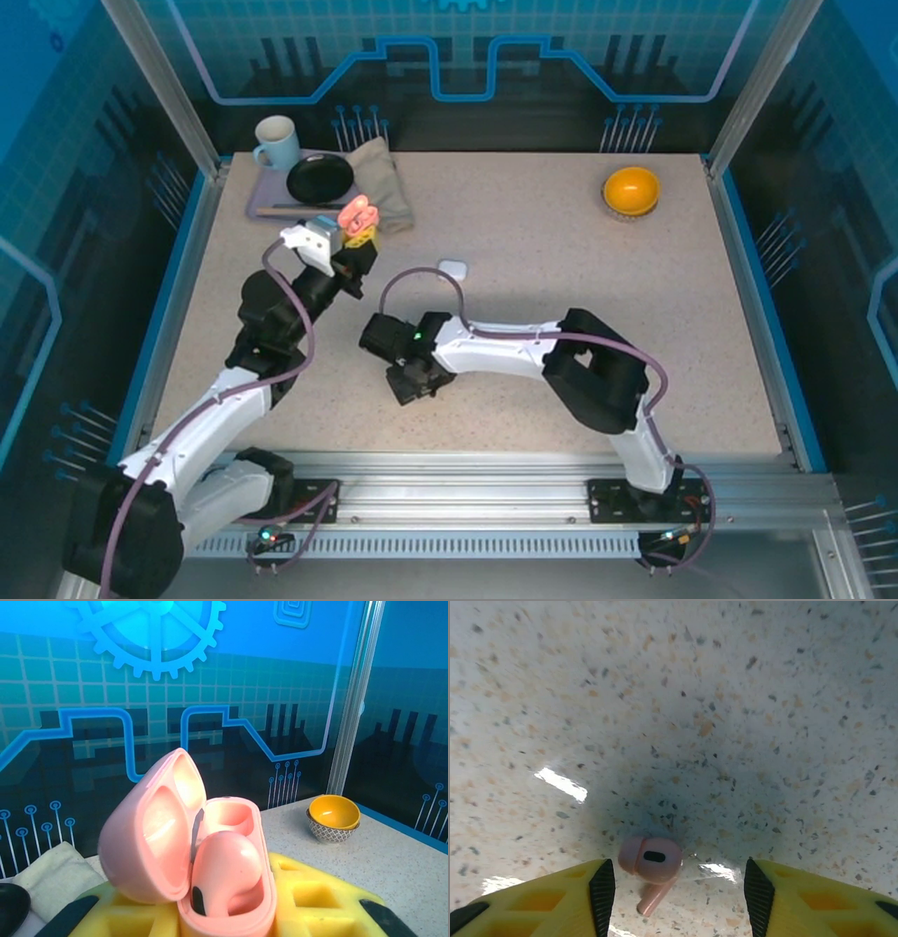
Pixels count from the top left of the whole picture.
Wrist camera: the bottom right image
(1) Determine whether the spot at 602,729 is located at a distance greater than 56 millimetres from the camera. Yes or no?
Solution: Yes.
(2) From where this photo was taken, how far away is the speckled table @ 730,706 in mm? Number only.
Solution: 88
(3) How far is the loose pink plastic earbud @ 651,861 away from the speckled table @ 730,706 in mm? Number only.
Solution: 56
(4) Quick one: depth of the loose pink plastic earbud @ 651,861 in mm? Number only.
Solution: 88
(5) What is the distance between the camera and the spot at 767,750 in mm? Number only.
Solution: 90
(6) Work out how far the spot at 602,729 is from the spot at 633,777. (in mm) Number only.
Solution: 19
